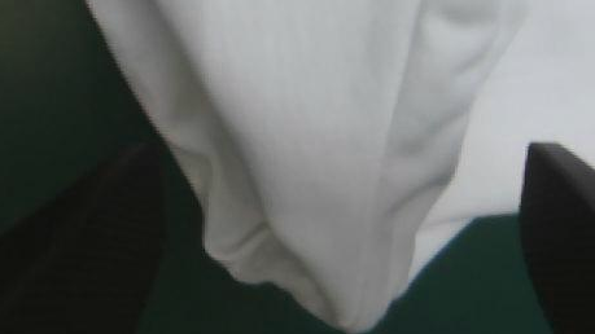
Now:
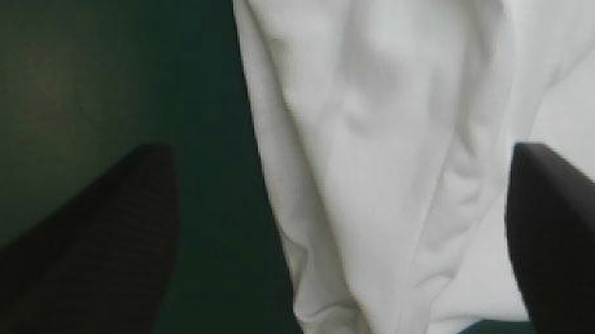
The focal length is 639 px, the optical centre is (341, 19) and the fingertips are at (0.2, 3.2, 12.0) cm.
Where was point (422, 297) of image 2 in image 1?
[400, 226]
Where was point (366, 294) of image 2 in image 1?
[307, 247]
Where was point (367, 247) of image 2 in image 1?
[298, 170]
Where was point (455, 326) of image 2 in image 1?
[454, 228]
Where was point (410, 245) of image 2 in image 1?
[372, 155]
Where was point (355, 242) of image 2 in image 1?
[277, 166]
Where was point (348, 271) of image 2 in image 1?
[272, 213]
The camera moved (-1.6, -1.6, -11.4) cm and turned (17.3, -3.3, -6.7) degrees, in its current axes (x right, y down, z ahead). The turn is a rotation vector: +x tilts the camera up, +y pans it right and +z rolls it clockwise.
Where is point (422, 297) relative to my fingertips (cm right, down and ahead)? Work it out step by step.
In image 1: (400, 226)
Lens distortion: small
With the camera's turn undone = (400, 226) rotated by (-17.3, 3.3, 6.7) degrees = (409, 482)
Parallax in y = 482 − 297 = 185 px
Pixels from centre = 482 − 19 = 463 px
Depth = (focal length × move down − pixels from centre × move ahead) / parallax = (639 × (-1.6) − 463 × (-11.4)) / 185 = (-1022.4 − (-5278.2)) / 185 = 4255.8 / 185 = 23.0 cm
Right of the camera = (x − centre x) × depth / focal length = (422 − 341) × 23.0 / 639 = 2.9 cm
Down from the camera = (y − centre y) × depth / focal length = (297 − 19) × 23.0 / 639 = 10.0 cm
From the fingertips = (right, down, depth) − fingertips = (2.9, 10.0, 23.0) − (0.2, 3.2, 12.0) = (2.7, 6.8, 11.0) cm
Between the fingers? no
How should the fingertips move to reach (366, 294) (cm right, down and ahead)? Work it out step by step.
In image 1: (307, 247)
Lens distortion: small
With the camera's turn undone = (307, 247) rotated by (-17.3, 3.3, 6.7) degrees = (298, 493)
Parallax in y = 493 − 294 = 199 px
Pixels from centre = 493 − 19 = 474 px
Depth = (focal length × move down − pixels from centre × move ahead) / parallax = (639 × (-1.6) − 474 × (-11.4)) / 199 = (-1022.4 − (-5403.6)) / 199 = 4381.2 / 199 = 22.0 cm
Right of the camera = (x − centre x) × depth / focal length = (366 − 341) × 22.0 / 639 = 0.9 cm
Down from the camera = (y − centre y) × depth / focal length = (294 − 19) × 22.0 / 639 = 9.5 cm
From the fingertips = (right, down, depth) − fingertips = (0.9, 9.5, 22.0) − (0.2, 3.2, 12.0) = (0.7, 6.3, 10.0) cm
Between the fingers? no
